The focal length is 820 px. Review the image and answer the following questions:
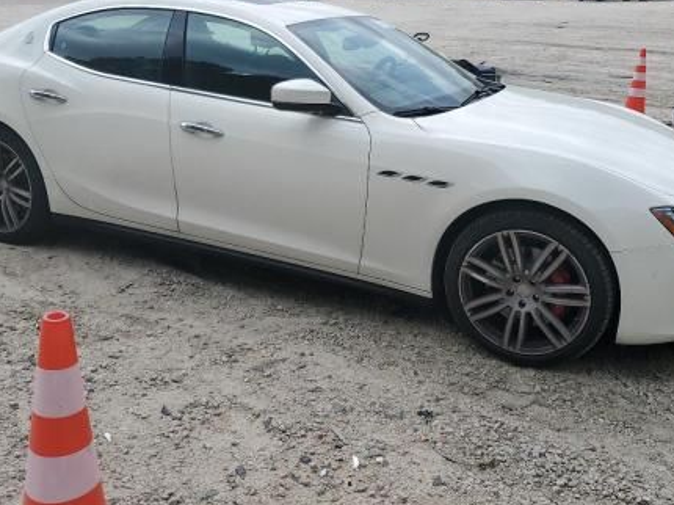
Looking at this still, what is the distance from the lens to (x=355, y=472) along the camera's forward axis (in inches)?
117

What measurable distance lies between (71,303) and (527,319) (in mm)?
2314

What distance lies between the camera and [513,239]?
3.53 m

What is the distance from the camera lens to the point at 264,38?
13.6 feet

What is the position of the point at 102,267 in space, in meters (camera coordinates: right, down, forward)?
(-1.35, 0.08, 4.78)

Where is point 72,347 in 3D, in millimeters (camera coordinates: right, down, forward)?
(-641, 229, 2022)

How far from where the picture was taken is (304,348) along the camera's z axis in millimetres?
3868

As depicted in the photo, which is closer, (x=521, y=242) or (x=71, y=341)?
(x=71, y=341)

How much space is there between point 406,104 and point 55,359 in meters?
2.44

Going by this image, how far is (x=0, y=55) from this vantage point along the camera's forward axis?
4853 millimetres

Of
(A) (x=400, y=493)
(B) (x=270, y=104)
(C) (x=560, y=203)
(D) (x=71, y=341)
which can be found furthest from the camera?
(B) (x=270, y=104)

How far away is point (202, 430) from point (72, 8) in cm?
290

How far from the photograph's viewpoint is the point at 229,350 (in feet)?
12.6

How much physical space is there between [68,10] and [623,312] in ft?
11.7

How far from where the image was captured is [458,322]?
12.4 ft

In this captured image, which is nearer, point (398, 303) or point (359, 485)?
point (359, 485)

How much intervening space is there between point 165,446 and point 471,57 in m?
14.2

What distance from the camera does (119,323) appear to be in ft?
13.4

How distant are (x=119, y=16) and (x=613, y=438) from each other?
3368 millimetres

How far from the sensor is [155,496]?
2823mm

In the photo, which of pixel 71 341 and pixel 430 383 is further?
pixel 430 383

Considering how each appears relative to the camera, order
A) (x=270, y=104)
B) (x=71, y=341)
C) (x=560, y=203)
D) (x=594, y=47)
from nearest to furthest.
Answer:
(x=71, y=341) < (x=560, y=203) < (x=270, y=104) < (x=594, y=47)

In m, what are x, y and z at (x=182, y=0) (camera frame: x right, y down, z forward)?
(-0.84, -1.38, 4.44)
